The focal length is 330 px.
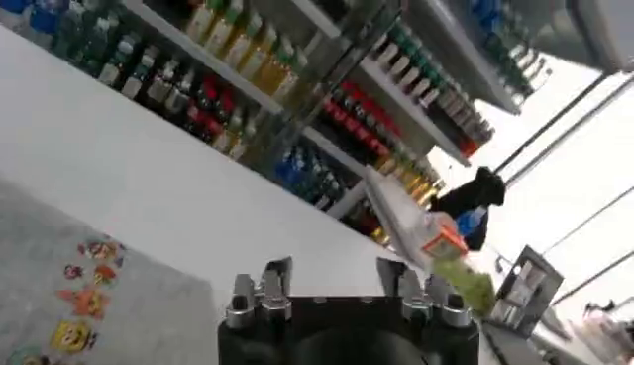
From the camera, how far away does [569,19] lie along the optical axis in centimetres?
158.1

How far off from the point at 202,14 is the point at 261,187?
0.819 meters

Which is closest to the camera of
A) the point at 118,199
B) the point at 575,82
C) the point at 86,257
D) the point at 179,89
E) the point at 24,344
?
the point at 24,344

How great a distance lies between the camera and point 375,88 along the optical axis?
1.655 metres

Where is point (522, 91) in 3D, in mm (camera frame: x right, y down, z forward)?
(1019, -474, 1617)

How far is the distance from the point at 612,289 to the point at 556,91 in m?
1.497

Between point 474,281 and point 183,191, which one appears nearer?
point 183,191

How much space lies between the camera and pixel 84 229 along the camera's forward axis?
0.278 metres

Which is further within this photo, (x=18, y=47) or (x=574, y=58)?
(x=574, y=58)

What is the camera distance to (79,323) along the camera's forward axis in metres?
0.225

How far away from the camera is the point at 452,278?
92.1cm

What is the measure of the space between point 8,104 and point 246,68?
95.0cm

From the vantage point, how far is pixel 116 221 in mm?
306

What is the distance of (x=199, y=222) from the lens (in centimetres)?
38.5

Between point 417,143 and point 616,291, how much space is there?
74.34 inches

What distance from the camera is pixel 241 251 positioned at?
1.317 ft

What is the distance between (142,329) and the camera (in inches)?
9.89

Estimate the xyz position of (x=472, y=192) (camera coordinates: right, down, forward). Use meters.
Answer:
(0.693, 0.027, 1.466)

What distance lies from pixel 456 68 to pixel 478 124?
325 millimetres

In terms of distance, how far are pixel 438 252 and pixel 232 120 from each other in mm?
890

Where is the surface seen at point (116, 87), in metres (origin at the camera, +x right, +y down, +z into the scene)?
(-0.704, -0.346, 1.133)

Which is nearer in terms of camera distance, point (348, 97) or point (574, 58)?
point (348, 97)

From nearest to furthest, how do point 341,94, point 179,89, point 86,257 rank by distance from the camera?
point 86,257 < point 179,89 < point 341,94
